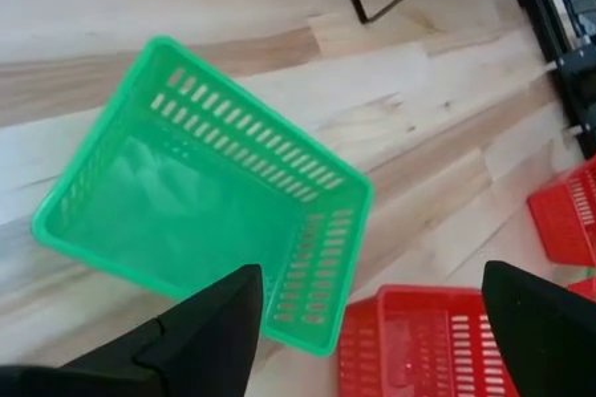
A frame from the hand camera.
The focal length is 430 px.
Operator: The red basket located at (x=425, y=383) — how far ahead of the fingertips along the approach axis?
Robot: roughly 7.2 in
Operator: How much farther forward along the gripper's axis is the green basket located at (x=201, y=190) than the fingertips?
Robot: roughly 6.2 in
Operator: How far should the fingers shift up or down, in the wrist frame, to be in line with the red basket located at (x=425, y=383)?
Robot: 7.8 in down
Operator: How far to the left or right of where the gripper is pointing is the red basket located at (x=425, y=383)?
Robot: 2.5 in right
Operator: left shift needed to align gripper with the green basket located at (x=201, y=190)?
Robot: yes
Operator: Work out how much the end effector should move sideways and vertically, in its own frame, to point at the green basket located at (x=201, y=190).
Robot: 3.6 in left, 1.0 in down
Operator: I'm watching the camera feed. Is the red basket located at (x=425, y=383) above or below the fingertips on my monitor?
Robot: below
